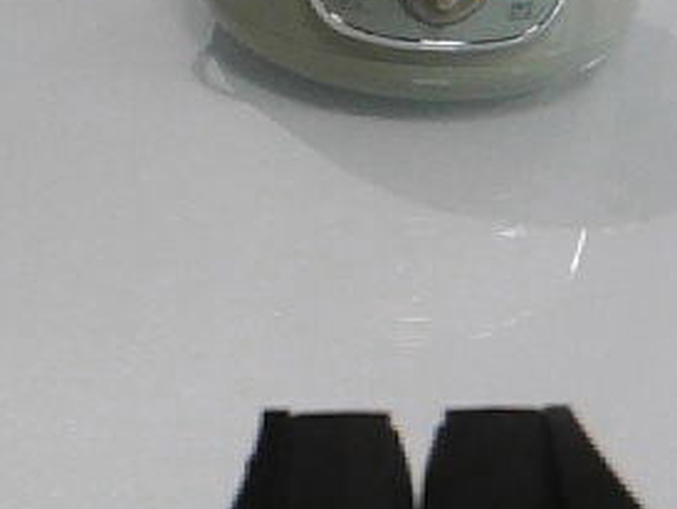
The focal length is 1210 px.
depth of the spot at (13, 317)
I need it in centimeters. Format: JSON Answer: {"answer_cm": 47.8}
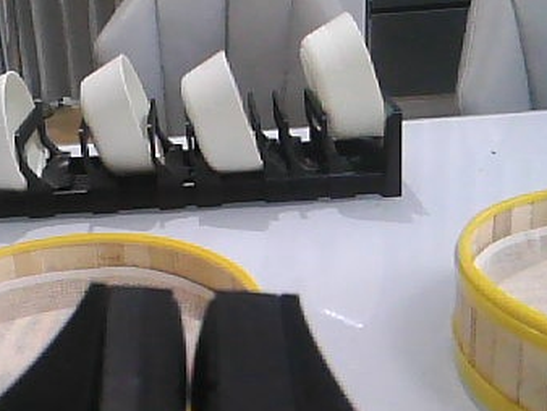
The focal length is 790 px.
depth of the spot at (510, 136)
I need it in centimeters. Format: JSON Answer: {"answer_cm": 86.5}
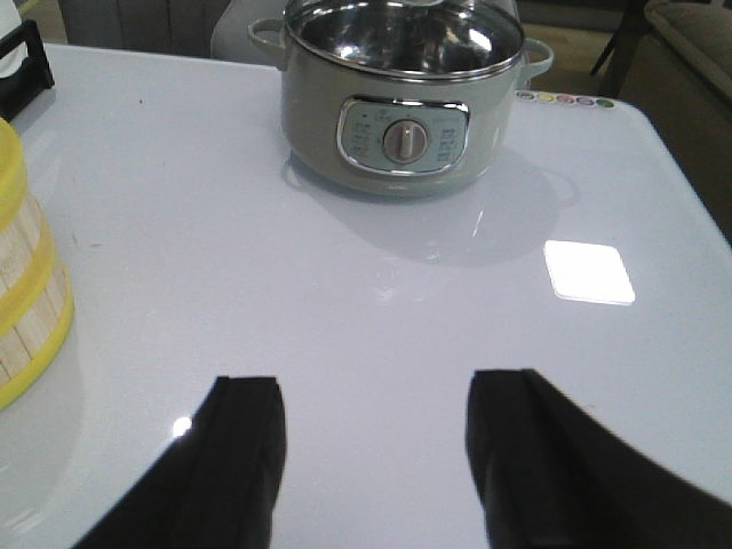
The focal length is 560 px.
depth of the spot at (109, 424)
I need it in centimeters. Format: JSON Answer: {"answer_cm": 38.0}
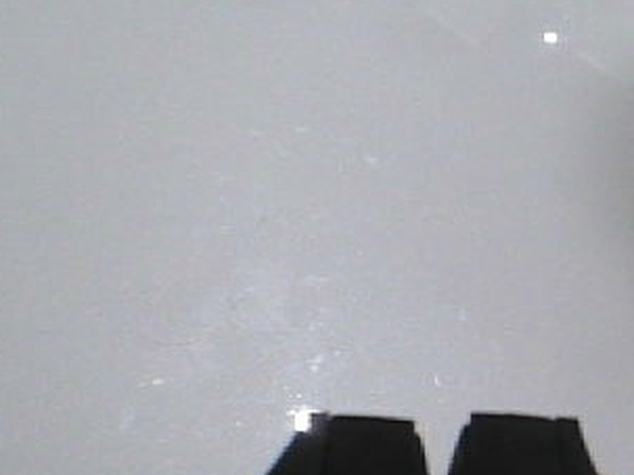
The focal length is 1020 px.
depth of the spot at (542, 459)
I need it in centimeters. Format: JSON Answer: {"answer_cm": 10.3}
